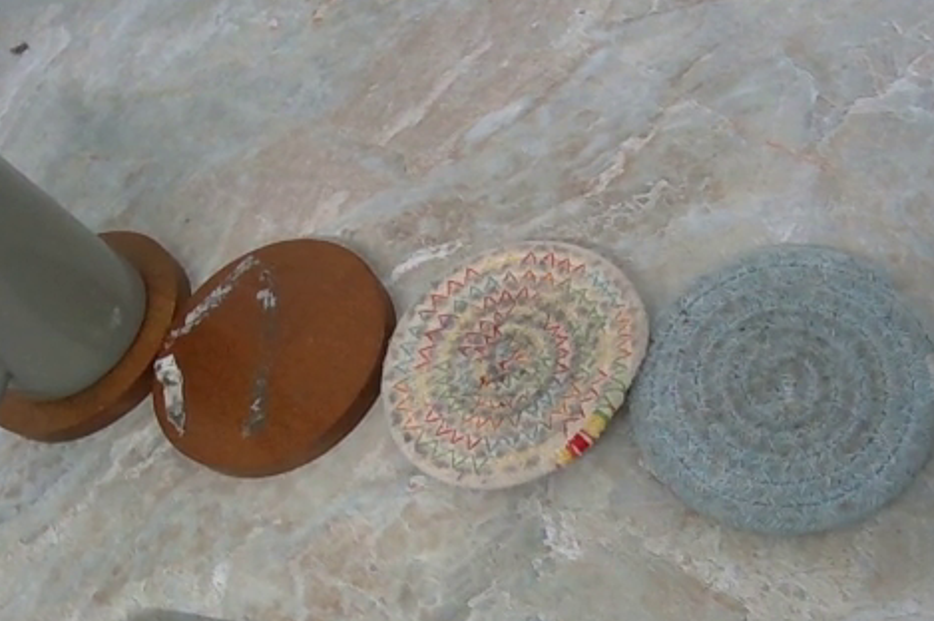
**To grasp the multicoloured woven coaster near column 512, row 361, what opening width is needed?**
Approximately 0.106 metres

**Looking at this photo, what's the depth of the grey cup?**
Approximately 0.291 metres

**The brown wooden coaster near column 273, row 349 or the grey-blue woven coaster near column 785, row 385, which one's closer?**
The grey-blue woven coaster

